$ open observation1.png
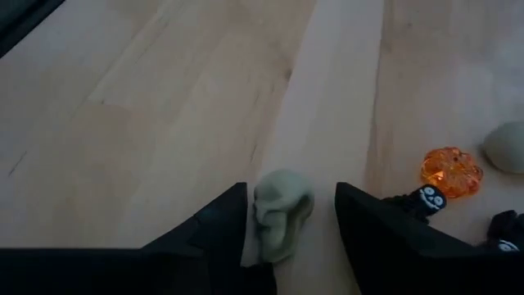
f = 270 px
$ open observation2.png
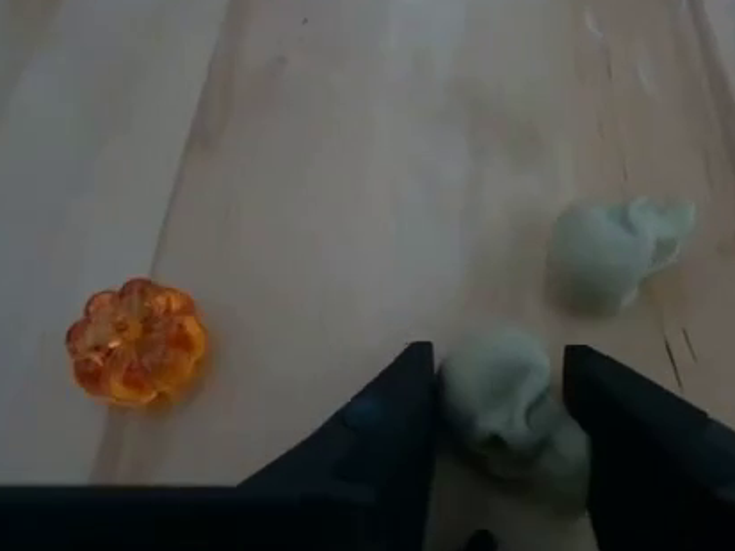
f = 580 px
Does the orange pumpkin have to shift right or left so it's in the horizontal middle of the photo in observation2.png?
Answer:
right
